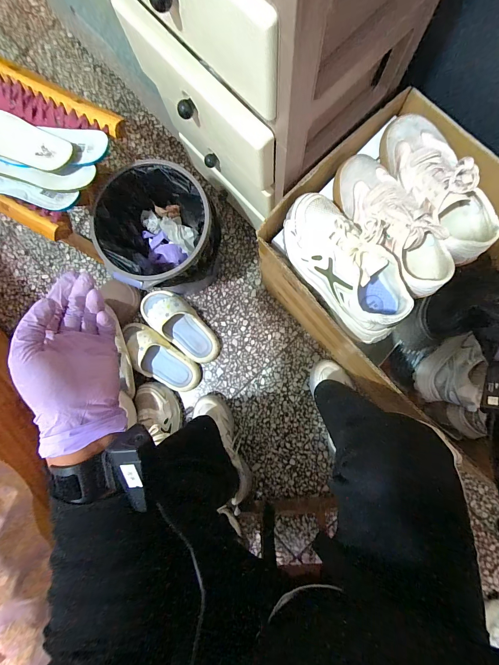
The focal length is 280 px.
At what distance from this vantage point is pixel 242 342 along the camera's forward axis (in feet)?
2.511

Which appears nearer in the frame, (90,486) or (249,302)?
(90,486)

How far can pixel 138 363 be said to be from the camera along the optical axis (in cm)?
70.8

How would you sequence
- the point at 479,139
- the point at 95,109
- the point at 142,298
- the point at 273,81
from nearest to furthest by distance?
the point at 273,81, the point at 479,139, the point at 95,109, the point at 142,298

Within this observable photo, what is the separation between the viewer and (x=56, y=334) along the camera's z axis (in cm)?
26.8

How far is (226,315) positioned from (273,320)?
0.421 feet

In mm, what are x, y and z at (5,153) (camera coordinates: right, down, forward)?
(-423, -311, 494)

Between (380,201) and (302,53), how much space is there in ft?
0.788

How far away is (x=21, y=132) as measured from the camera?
0.495 meters

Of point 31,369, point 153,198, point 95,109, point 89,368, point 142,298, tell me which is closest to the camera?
point 31,369

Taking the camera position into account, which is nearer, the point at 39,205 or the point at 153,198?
the point at 39,205

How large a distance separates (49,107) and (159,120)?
39.3 centimetres

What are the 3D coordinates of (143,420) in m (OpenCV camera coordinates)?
(-0.254, 0.210, 0.682)

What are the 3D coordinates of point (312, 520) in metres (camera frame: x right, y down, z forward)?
(0.162, 0.485, 0.733)

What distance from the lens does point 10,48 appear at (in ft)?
3.002

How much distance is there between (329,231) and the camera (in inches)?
16.36

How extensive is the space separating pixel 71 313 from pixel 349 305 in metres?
0.346

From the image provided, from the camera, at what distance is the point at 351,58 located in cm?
32.5

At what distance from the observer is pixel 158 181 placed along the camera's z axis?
60.8 centimetres

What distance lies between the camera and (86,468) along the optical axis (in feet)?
0.757

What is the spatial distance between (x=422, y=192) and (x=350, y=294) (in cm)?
19.4

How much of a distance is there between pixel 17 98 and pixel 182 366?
633 millimetres

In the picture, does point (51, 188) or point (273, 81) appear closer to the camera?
point (273, 81)
